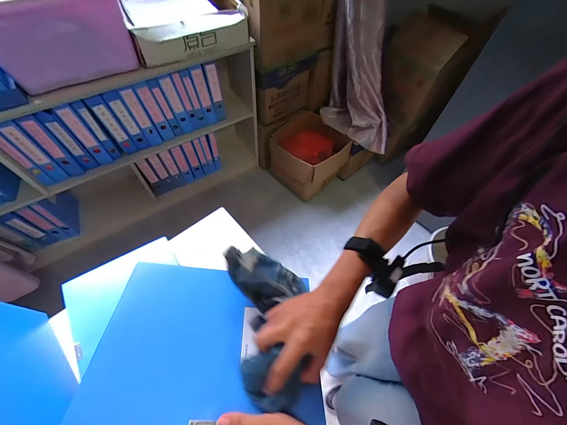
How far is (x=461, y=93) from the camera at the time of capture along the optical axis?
3.336ft

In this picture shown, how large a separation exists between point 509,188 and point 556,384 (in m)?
0.173

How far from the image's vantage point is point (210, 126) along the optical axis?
1.332 meters

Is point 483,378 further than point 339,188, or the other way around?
point 339,188

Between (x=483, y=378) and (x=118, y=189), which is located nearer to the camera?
(x=483, y=378)

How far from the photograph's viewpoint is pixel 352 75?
4.179 feet

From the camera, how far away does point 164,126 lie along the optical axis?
1187 mm

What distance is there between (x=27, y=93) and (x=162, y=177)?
0.636 metres

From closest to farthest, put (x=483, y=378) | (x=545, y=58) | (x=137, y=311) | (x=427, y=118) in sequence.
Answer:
(x=483, y=378) < (x=137, y=311) < (x=545, y=58) < (x=427, y=118)

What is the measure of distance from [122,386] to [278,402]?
0.701ft

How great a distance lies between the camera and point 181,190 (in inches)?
61.20

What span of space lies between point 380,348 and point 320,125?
1.215m

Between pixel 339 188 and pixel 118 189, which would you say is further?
pixel 339 188

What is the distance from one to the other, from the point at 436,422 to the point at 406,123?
58.10 inches

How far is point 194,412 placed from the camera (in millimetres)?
339

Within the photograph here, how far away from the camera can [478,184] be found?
29.4 centimetres

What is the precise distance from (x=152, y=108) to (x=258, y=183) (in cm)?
76.9

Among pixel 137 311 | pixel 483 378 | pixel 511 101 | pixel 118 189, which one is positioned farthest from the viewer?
pixel 118 189

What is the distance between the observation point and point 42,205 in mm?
1140

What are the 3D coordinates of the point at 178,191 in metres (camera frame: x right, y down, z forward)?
(-0.633, -0.130, 1.545)

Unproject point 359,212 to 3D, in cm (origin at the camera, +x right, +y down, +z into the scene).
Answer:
(47.0, 0.1, 158.5)

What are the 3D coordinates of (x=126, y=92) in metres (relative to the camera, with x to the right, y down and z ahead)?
(-0.608, -0.464, 0.990)

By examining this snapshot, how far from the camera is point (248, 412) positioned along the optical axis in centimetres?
33.2
